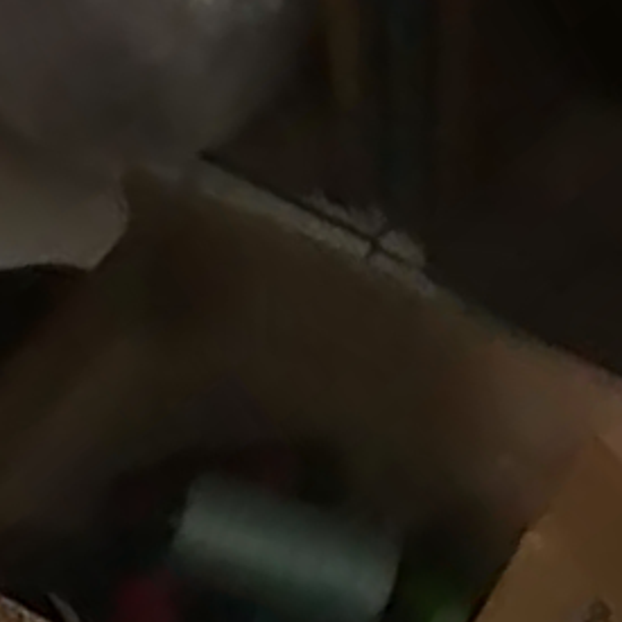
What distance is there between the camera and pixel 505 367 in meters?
0.561

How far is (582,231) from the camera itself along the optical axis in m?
0.994

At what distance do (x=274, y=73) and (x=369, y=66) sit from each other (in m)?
0.071

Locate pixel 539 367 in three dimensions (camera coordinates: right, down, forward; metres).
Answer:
(0.088, 0.022, 0.546)

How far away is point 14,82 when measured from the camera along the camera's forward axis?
871 mm

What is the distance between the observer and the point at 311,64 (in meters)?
0.865

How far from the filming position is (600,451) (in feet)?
1.825

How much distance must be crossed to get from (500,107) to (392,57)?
0.216 metres

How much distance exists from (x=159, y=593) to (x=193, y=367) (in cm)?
13.6

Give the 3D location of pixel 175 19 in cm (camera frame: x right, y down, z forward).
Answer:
(-7.5, -16.3, 80.9)

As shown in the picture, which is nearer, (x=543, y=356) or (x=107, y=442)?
(x=543, y=356)

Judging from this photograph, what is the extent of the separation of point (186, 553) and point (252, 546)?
0.106 ft

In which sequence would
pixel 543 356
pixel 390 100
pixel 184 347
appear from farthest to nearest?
pixel 390 100
pixel 184 347
pixel 543 356

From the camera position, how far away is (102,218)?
869 mm

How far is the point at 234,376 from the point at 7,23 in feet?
1.033

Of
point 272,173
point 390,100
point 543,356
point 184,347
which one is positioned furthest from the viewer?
point 272,173

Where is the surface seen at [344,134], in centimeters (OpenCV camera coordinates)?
(2.1, -11.0, 89.5)

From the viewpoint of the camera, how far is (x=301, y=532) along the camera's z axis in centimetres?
65.6

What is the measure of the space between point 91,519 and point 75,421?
2.34 inches

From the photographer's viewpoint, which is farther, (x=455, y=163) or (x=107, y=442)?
(x=455, y=163)

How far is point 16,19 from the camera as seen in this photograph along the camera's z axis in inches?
33.20

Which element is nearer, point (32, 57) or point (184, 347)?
point (184, 347)

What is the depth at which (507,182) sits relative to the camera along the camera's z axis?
102.0cm
